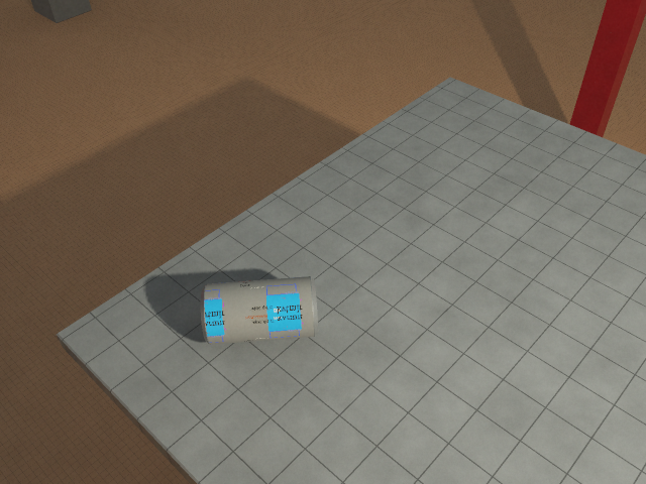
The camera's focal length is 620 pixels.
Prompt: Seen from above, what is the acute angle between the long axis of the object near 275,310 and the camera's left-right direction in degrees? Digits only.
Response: 5

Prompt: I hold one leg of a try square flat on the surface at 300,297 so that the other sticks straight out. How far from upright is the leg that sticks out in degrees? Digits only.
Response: 23

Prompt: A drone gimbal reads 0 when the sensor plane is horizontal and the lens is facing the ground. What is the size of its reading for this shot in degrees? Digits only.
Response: 46

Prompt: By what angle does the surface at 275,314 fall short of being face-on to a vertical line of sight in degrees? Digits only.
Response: 49

